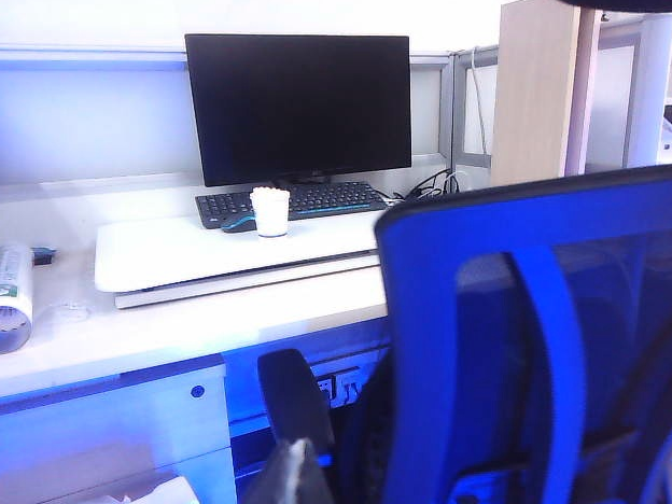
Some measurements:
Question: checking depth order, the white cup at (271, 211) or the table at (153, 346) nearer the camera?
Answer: The table is closest.

